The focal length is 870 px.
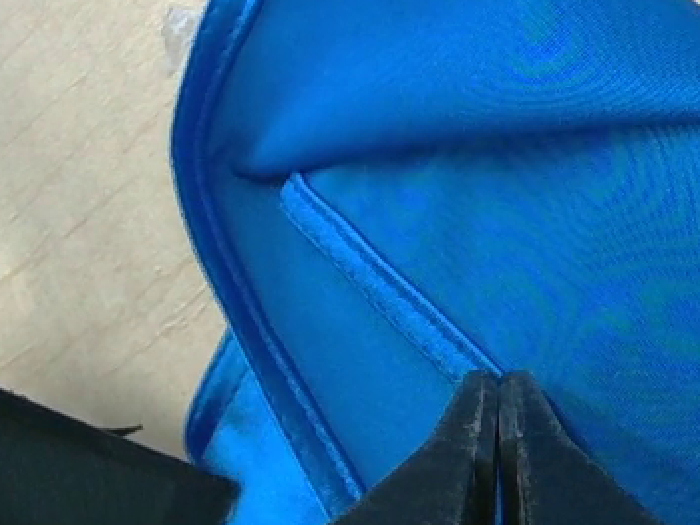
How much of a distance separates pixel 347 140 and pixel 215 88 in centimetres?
3.3

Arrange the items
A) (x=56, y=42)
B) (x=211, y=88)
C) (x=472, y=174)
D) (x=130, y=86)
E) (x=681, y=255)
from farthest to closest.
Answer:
(x=56, y=42) → (x=130, y=86) → (x=211, y=88) → (x=472, y=174) → (x=681, y=255)

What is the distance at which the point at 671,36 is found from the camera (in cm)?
12.9

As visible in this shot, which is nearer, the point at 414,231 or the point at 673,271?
the point at 673,271

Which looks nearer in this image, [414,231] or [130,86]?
[414,231]

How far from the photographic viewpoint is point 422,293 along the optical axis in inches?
6.35

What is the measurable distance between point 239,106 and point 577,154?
2.86 inches

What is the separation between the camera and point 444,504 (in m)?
0.086

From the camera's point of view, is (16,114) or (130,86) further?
(16,114)

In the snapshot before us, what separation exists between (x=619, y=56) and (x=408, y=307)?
5.9cm

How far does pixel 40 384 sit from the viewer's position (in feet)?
0.843

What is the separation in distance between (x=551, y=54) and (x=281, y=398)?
0.082 metres

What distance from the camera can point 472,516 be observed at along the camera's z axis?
0.274 feet

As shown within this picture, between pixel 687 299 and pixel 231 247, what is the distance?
0.094 meters

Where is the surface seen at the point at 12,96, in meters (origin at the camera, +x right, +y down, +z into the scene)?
(-0.099, -0.050, 0.284)

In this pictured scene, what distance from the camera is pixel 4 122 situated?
28.6 centimetres

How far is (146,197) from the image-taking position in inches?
9.27

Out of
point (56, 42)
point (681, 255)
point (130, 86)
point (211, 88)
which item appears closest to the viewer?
point (681, 255)

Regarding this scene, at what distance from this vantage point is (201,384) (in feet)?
0.674

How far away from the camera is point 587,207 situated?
0.141m

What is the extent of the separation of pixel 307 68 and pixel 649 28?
0.068 metres

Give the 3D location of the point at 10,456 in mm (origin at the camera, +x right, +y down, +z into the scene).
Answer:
(-60, 35, 168)

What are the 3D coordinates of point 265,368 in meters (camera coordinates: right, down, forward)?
(-0.016, 0.021, 0.173)
